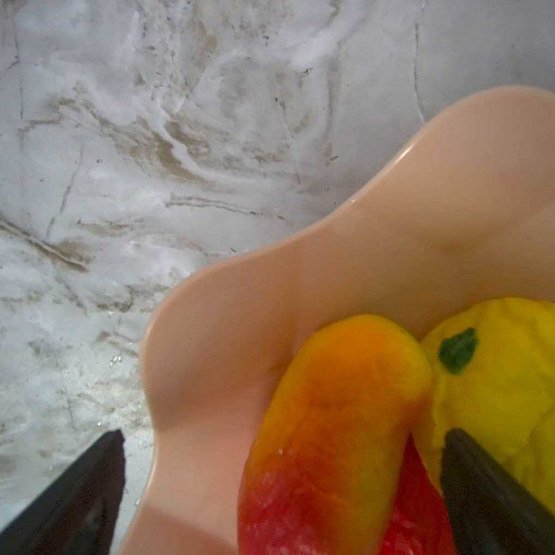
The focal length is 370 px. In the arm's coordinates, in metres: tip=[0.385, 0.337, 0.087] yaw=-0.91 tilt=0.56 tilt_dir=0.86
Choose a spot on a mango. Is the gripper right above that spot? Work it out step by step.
Mango: pixel (319, 477)
Spot straight below the gripper: (280, 442)
Error right in the image ~ 0.010 m
Error up in the image ~ -0.005 m
Image right, in the arm's axes = (cos(yaw), sin(yaw)) = (cos(-0.91), sin(-0.91)) = (0.614, -0.790)
Image up, in the arm's axes = (-sin(yaw), cos(yaw)) = (0.790, 0.614)
Move = error right * image right + error up * image up = 0.010 * (0.614, -0.790) + (-0.005) * (0.790, 0.614) = (0.002, -0.011) m
Goal = tip + move = (0.385, 0.337) + (0.002, -0.011) = (0.387, 0.326) m
Length of the move = sqrt(0.002**2 + (-0.011)**2) = 0.011 m
Lined up (within 0.02 m)? 0.011 < 0.02, so yes
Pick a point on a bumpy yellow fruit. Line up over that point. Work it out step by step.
Bumpy yellow fruit: pixel (542, 397)
Spot straight below the gripper: (280, 442)
Error right in the image ~ 0.064 m
Error up in the image ~ 0.014 m
Image right, in the arm's axes = (cos(yaw), sin(yaw)) = (cos(-0.91), sin(-0.91)) = (0.614, -0.790)
Image up, in the arm's axes = (-sin(yaw), cos(yaw)) = (0.790, 0.614)
Move = error right * image right + error up * image up = 0.064 * (0.614, -0.790) + 0.014 * (0.790, 0.614) = (0.050, -0.042) m
Goal = tip + move = (0.385, 0.337) + (0.050, -0.042) = (0.435, 0.295) m
Length of the move = sqrt(0.050**2 + (-0.042)**2) = 0.065 m
Lined up to begin with (within 0.02 m)? 0.065 >= 0.02, so no
